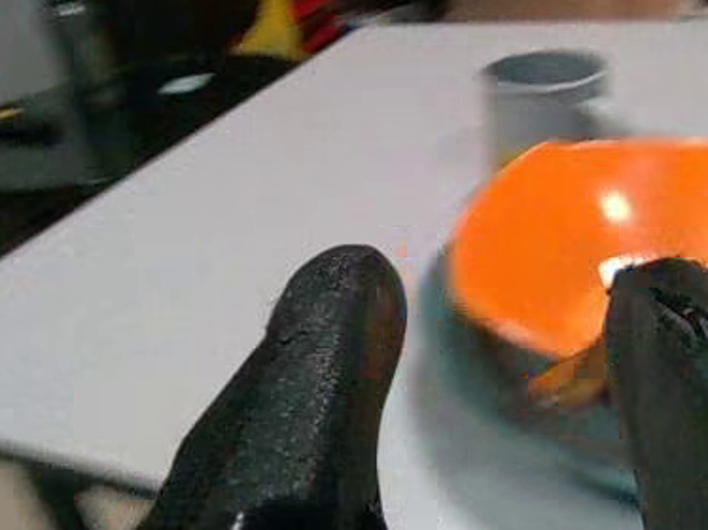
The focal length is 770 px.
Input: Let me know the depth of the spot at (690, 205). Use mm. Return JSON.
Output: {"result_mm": 367}
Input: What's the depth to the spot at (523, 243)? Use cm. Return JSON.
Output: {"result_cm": 34.9}
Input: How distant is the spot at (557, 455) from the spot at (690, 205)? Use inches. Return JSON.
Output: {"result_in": 6.1}
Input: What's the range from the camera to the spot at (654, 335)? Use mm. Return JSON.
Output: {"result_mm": 78}
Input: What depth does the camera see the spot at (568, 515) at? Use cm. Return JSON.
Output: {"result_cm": 26.7}
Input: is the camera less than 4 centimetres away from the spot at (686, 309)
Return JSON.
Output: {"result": false}
